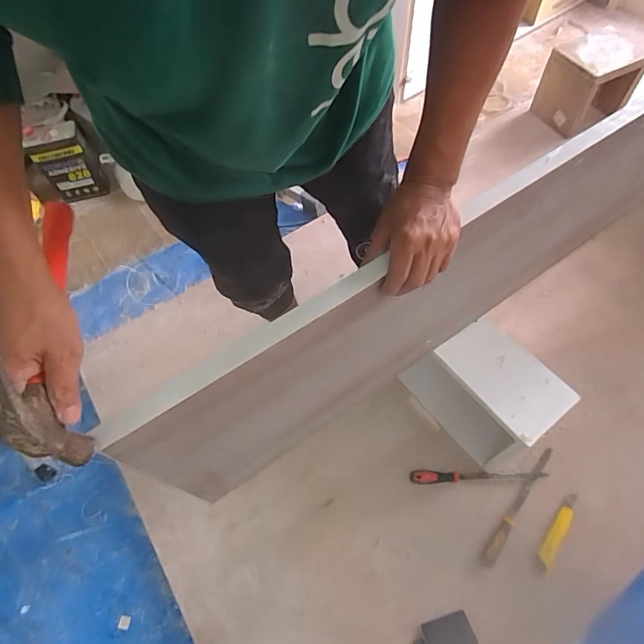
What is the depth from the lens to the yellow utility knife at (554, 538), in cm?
90.9
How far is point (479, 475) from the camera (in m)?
0.95
